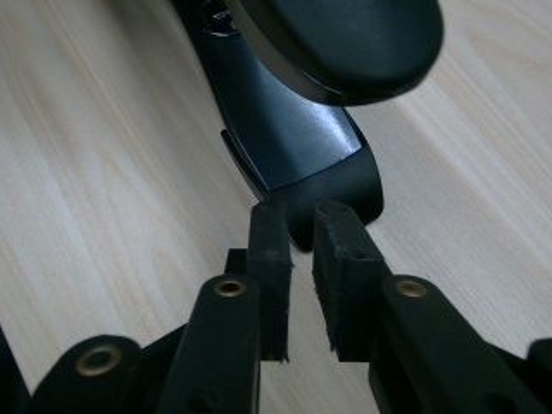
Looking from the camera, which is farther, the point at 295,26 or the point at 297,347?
the point at 297,347

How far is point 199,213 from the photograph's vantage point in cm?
15.4

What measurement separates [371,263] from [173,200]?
0.340 feet

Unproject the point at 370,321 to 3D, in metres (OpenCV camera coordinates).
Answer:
(0.019, 0.023, 0.075)

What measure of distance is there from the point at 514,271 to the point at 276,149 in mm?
105

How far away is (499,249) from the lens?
151 millimetres

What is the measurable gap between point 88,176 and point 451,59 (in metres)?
0.17

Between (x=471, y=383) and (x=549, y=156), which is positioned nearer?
(x=471, y=383)

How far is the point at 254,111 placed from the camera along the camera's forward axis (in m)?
0.15

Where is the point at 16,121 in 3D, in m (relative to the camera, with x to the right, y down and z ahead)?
(-0.117, -0.039, 0.165)

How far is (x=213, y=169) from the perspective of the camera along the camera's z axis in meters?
0.16

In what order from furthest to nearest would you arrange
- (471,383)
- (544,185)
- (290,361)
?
(544,185), (290,361), (471,383)

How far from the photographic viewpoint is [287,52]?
0.232 ft

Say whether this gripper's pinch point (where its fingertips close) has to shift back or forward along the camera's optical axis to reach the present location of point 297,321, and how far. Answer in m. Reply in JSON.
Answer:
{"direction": "forward", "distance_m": 0.029}

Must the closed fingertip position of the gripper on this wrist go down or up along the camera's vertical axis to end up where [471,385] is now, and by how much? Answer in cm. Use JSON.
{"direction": "down", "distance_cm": 1.7}

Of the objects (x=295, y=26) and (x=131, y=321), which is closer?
(x=295, y=26)

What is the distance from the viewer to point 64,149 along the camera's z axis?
16.2cm

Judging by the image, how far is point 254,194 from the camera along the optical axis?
155 millimetres

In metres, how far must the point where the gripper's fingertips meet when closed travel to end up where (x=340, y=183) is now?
0.04

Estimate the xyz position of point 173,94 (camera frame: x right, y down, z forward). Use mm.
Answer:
(-47, -52, 170)

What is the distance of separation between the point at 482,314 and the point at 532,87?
0.353 feet

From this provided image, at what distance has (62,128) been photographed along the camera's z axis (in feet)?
0.54

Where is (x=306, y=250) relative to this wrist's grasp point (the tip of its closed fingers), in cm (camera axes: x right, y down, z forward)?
(0.6, 1.1, 3.3)

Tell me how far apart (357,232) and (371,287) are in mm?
13

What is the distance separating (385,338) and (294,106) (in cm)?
10.5

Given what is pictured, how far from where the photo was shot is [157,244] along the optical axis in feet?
0.49

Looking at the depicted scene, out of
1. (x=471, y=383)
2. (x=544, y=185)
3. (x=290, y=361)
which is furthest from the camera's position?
(x=544, y=185)
